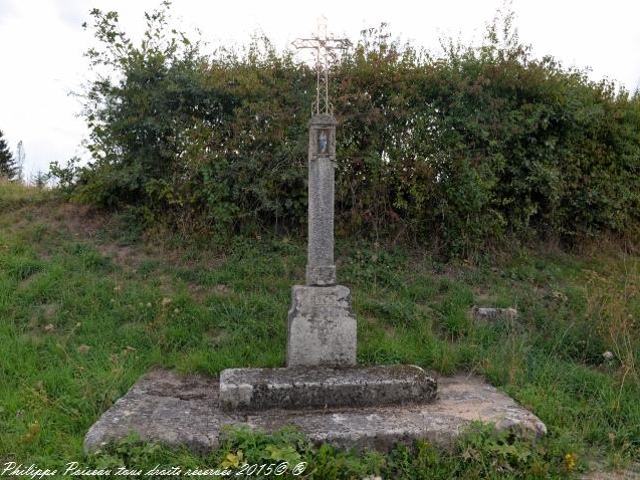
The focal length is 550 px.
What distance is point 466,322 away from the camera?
591cm

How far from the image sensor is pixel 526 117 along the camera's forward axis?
302 inches

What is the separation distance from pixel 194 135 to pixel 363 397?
15.1 ft

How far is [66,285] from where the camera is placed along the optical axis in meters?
6.44

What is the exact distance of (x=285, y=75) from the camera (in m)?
7.68

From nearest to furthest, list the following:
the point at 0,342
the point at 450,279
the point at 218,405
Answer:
the point at 218,405 → the point at 0,342 → the point at 450,279

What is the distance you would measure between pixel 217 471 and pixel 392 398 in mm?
1563

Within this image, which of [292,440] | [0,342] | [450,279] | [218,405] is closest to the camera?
[292,440]

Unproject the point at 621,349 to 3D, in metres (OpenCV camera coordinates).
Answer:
(2.94, 1.07, 5.32)

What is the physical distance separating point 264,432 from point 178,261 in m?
3.97

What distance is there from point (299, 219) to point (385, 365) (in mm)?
3150

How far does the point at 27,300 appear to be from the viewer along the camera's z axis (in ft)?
20.4

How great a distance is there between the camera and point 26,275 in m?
6.74

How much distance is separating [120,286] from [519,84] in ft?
19.6

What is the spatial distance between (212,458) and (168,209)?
483cm

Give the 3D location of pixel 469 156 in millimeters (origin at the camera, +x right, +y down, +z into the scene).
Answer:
(2042, -1145, 7439)

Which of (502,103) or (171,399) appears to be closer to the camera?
(171,399)

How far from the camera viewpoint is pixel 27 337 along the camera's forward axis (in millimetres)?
5454

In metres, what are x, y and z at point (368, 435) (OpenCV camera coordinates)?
(0.32, 1.31, 3.66)

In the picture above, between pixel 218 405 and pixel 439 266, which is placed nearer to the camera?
pixel 218 405

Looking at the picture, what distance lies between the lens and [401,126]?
7.52 m

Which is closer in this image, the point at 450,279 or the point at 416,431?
the point at 416,431

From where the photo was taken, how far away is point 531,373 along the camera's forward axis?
4924mm
